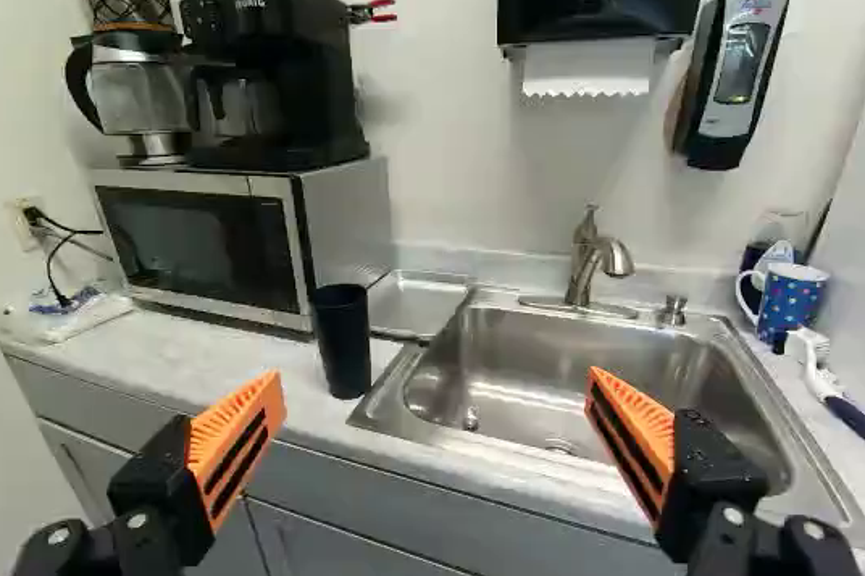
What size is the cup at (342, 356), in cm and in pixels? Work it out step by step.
Real size ≈ 18.1 cm
Endpoints: (338, 284), (345, 398)
Apparent size = √((345 − 338)² + (398 − 284)²) = 114 px
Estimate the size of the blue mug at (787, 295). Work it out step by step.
Real size ≈ 12.1 cm
Endpoints: (772, 264), (801, 325)
Apparent size = √((801 − 772)² + (325 − 264)²) = 68 px
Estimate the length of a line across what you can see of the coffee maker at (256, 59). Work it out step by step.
Real size ≈ 31.3 cm
Endpoints: (190, 62), (349, 55)
Apparent size = √((349 − 190)² + (62 − 55)²) = 159 px
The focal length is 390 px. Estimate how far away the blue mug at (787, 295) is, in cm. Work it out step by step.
Distance = focal length × real size / apparent size = 390 × 12.1 / 68 = 69.4 cm
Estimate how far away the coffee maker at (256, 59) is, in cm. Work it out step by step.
Distance = focal length × real size / apparent size = 390 × 31.3 / 159 = 76.8 cm
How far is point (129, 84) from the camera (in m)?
0.726
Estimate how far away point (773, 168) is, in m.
0.756
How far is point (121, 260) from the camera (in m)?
0.847
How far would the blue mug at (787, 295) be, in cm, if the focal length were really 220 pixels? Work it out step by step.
Distance = focal length × real size / apparent size = 220 × 12.1 / 68 = 39.1 cm
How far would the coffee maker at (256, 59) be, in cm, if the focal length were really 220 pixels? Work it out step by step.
Distance = focal length × real size / apparent size = 220 × 31.3 / 159 = 43.3 cm
